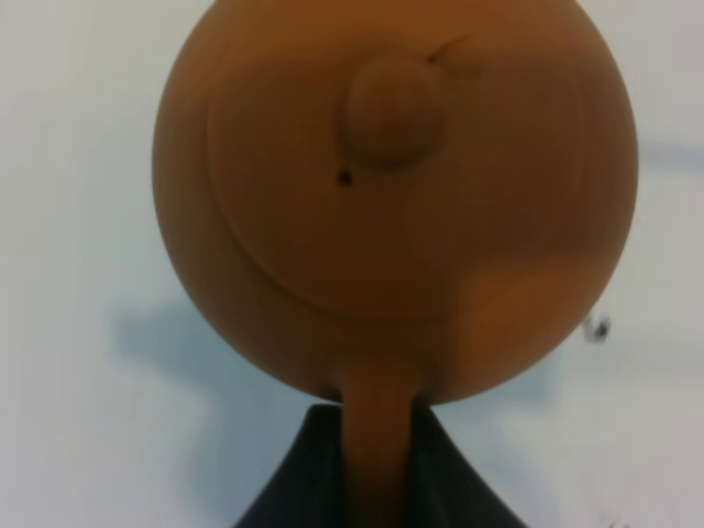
Depth ordering question: pixel (141, 407) in front of pixel (641, 191) relative to the camera? Answer yes or no.
Answer: No
Of pixel (634, 285) and pixel (78, 224), which is a longer way from the camera?
Answer: That would be pixel (78, 224).
Depth to pixel (663, 67), please.
Answer: About 9.2 inches.
Which of pixel (668, 509) or pixel (55, 154) is the shorter distance from the camera?
Answer: Pixel (668, 509), by the look of it.
